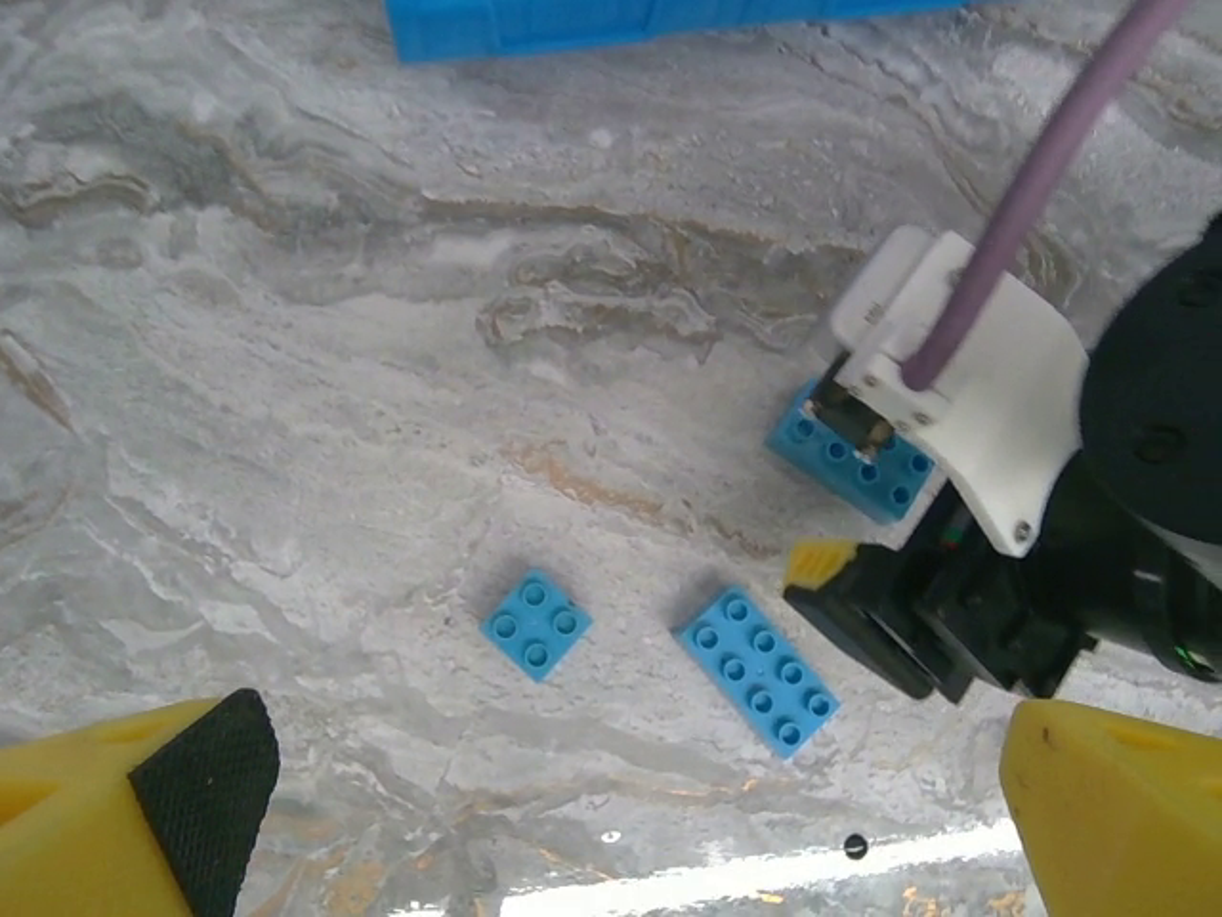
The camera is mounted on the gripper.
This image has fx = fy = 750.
Query: If the square brick at column 537, row 625 and the long brick at column 757, row 671 were accidentally swapped, on which side of the long brick at column 757, row 671 would the square brick at column 537, row 625 then be, right or left?
Result: Right.
Query: Cropping steadily from the right border, which object starts losing pixels first: the long brick at column 757, row 671 or the square brick at column 537, row 625?
Result: The long brick.
